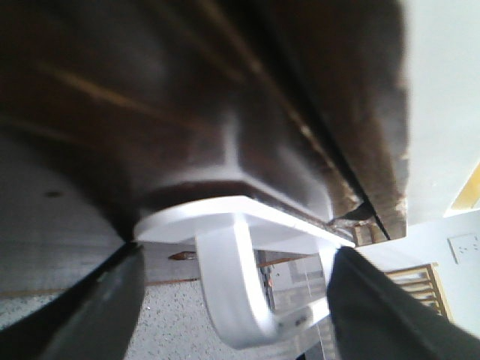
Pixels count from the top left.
The white loop handle at (225, 256) is located 0.021 m from the end effector's fingertips.
